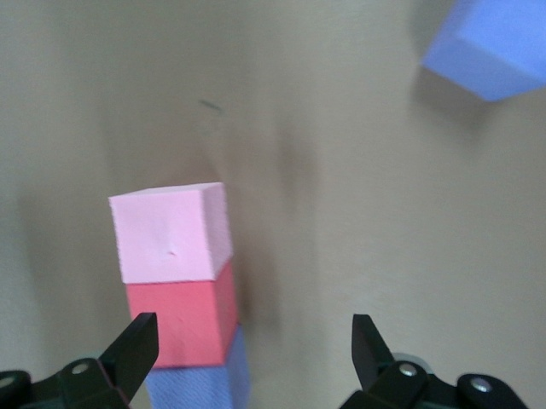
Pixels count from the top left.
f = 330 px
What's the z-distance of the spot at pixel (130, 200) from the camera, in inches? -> 8.1 inches
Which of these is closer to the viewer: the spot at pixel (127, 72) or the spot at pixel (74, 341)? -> The spot at pixel (127, 72)
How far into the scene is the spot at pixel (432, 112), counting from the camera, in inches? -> 9.7 inches
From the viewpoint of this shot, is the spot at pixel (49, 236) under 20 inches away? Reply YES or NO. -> YES
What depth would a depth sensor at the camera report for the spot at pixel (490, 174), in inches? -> 9.8 inches
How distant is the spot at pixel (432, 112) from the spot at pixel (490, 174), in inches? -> 2.6 inches
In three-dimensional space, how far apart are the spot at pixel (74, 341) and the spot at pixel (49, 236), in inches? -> 3.8 inches
